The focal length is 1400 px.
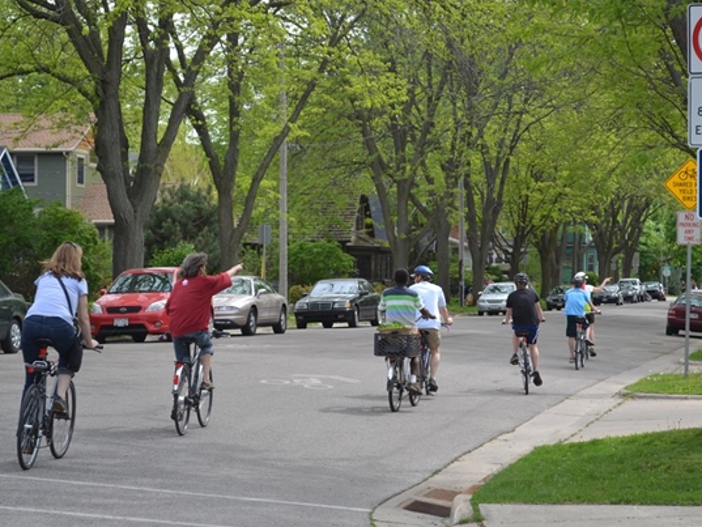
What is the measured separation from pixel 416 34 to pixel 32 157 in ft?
102

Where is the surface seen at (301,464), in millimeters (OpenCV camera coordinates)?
(-452, 1832, 12763)

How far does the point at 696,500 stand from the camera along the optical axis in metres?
9.94

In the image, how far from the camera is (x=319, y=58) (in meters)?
41.4

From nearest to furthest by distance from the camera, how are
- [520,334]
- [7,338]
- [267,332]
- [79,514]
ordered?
1. [79,514]
2. [520,334]
3. [7,338]
4. [267,332]

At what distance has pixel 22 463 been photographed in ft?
38.2

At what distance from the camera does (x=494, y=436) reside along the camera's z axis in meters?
15.5

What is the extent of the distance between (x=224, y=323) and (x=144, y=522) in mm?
25220

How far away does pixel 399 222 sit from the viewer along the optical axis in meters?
56.1

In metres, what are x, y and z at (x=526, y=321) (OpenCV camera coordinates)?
(2.63, 0.86, 20.98)

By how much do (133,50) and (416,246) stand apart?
118ft

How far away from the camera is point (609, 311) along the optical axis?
66851mm

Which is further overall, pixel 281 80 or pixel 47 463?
pixel 281 80

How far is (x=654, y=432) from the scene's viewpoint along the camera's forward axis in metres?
13.6

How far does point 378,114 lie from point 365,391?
115 ft

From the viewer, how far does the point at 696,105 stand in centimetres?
1120

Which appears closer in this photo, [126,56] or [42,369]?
[42,369]

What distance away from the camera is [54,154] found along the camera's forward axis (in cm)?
6590

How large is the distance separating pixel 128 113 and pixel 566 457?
112 ft

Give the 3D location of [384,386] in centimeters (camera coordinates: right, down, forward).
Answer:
(50, 181, 2064)

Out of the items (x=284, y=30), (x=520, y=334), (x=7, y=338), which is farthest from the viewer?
(x=284, y=30)

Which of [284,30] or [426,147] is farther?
[426,147]

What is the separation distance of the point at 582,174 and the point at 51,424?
3503 cm
